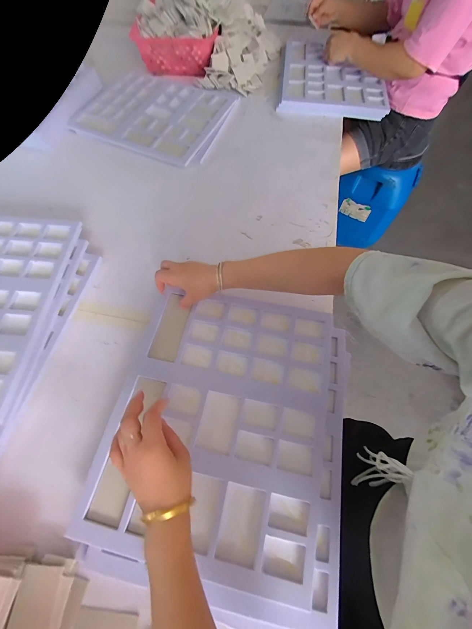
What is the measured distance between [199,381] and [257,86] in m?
1.025

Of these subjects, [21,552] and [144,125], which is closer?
[21,552]

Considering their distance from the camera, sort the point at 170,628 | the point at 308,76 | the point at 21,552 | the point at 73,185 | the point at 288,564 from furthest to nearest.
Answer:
the point at 308,76, the point at 73,185, the point at 21,552, the point at 288,564, the point at 170,628

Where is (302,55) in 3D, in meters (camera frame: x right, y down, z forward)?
(0.245, -0.942, 0.916)

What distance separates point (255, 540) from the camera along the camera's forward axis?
0.342 metres

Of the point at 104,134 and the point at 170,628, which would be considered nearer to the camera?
the point at 170,628

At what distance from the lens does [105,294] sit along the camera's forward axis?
56.1 cm

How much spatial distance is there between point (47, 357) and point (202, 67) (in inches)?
41.54

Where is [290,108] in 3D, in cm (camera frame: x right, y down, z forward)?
(18.3, -67.7, 82.8)

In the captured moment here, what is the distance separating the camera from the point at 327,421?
41.1 centimetres

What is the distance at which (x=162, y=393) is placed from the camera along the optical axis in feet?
1.421

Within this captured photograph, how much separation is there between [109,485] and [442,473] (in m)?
0.433

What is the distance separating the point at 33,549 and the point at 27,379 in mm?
259

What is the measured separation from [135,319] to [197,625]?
452 millimetres

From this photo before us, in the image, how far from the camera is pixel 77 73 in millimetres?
821

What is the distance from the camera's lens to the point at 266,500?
36.0 centimetres

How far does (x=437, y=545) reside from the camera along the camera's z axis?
0.218 metres

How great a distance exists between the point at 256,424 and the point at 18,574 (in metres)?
0.379

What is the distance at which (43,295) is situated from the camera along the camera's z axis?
1.668ft

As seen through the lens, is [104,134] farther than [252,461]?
Yes

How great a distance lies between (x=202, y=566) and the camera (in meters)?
0.331

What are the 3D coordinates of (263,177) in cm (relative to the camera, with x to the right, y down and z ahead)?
(8.0, -39.3, 71.9)

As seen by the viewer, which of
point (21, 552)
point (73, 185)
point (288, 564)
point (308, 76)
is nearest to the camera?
point (288, 564)
